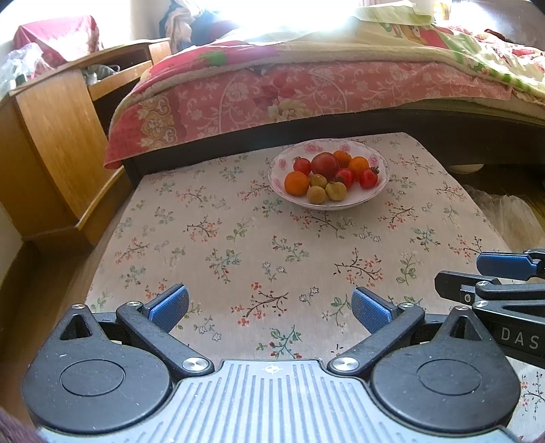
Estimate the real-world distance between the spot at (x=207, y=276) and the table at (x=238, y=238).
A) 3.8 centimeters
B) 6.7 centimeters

B

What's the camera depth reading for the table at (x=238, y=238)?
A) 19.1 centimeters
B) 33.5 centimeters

B

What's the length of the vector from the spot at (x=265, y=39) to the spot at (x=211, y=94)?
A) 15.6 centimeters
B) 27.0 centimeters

A

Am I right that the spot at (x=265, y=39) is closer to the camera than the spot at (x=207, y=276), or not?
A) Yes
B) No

B

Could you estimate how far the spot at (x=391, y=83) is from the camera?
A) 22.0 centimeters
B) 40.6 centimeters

B

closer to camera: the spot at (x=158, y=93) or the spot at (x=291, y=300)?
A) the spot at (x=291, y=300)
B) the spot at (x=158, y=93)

A

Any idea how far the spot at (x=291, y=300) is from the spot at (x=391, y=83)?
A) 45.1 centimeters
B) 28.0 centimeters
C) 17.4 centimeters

A

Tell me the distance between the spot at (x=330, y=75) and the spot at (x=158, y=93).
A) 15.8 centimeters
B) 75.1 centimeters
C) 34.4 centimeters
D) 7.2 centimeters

C

